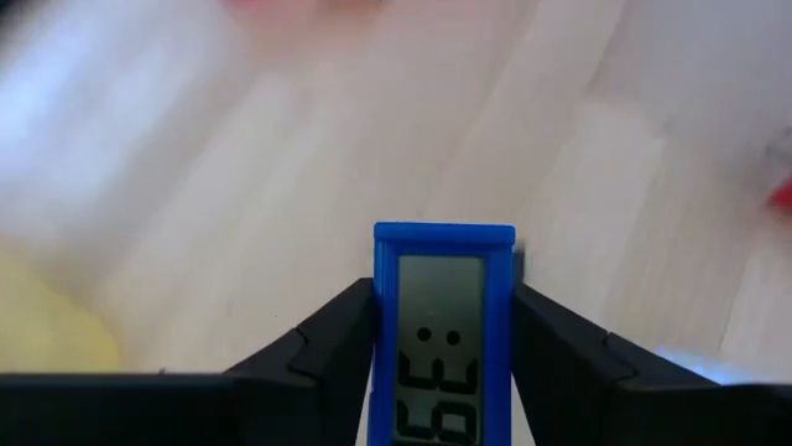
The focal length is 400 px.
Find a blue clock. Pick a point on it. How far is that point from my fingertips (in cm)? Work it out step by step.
Where the fingertips would meet: pixel (436, 297), depth ≈ 11.0 cm
Blue clock: pixel (441, 394), depth ≈ 9.6 cm
Ahead = object depth - fingertip depth = 9.6 - 11.0 = -1.4 cm
Right of the fingertips ≈ 0.0 cm
Down from the fingertips ≈ 2.1 cm
Distance = √(ahead² + right² + down²) = √((-1.4)² + 0.0² + 2.1²) = 2.5 cm
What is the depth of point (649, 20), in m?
0.23
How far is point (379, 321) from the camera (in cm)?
9.7
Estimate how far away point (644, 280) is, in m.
0.18
